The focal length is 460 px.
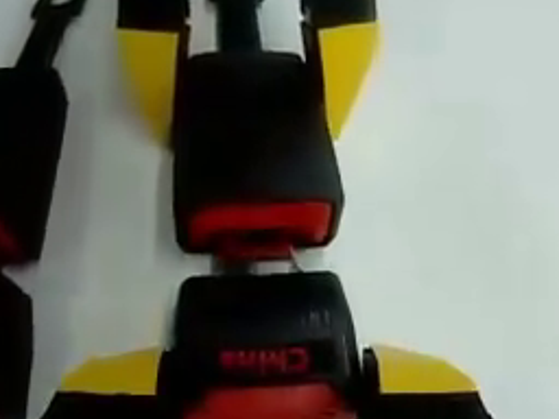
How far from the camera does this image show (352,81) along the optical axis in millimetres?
153

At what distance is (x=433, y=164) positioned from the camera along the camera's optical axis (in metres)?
0.182

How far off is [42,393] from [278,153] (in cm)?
10.8

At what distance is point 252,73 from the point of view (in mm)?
156

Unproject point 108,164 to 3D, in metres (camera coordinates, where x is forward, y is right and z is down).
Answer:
(0.168, -0.065, -0.016)

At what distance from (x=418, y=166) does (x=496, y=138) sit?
46 millimetres

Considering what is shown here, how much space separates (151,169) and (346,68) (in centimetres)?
8.0

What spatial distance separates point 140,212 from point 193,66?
56mm

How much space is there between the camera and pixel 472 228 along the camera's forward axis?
0.171m

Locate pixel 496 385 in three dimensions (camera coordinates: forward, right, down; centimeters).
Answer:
(14.3, 7.6, 6.3)

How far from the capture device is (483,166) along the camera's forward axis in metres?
0.184

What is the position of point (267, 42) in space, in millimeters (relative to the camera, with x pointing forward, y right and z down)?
(205, -5, -77)

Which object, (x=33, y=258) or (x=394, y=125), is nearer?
(x=33, y=258)

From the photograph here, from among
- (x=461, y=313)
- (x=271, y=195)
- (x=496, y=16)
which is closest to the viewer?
(x=271, y=195)

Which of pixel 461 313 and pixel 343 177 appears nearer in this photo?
pixel 461 313

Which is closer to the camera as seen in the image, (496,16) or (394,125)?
(394,125)

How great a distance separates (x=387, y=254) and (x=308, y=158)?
0.049 m

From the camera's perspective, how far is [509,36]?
0.226 metres

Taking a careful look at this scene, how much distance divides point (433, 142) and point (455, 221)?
0.120 ft

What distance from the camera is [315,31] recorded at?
14.2cm

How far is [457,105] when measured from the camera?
7.80 inches

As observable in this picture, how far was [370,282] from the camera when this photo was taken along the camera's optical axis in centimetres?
15.7

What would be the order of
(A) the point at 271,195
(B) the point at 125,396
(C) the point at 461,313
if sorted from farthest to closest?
(C) the point at 461,313 → (A) the point at 271,195 → (B) the point at 125,396
